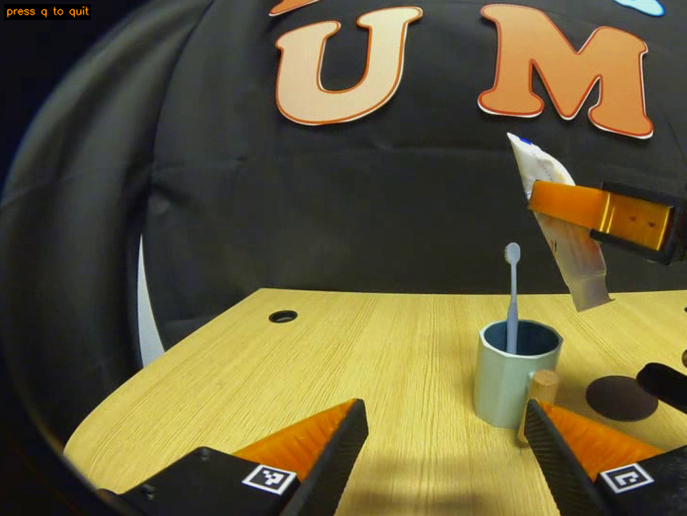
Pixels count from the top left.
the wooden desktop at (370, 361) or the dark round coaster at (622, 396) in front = The dark round coaster
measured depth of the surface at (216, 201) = 69.4 cm
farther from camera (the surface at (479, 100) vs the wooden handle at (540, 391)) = The surface at (479, 100)
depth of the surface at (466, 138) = 50.2 cm
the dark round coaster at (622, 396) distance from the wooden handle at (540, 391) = 17.9 cm
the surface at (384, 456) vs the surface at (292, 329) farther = The surface at (292, 329)
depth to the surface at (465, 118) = 48.6 cm
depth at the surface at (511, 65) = 41.1 cm
